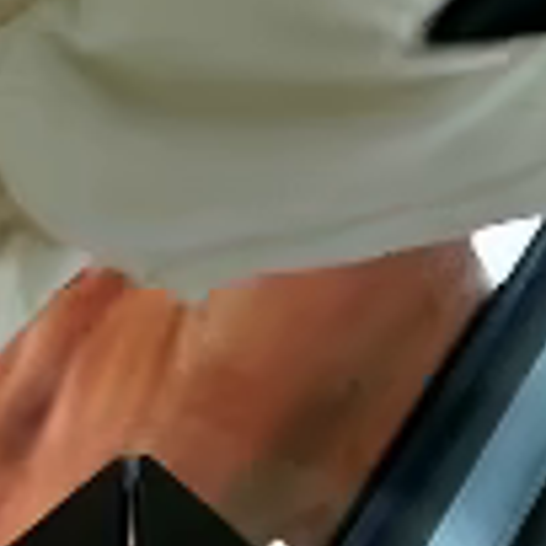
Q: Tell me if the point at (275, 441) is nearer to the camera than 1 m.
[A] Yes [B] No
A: A
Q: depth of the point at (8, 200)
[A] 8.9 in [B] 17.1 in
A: B
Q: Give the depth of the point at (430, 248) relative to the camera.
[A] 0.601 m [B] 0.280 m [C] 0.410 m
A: A
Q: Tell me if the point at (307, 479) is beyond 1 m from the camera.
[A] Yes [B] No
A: B
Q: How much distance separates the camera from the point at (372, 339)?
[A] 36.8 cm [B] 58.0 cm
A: B
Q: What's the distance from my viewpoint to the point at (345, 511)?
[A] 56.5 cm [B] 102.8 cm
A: A
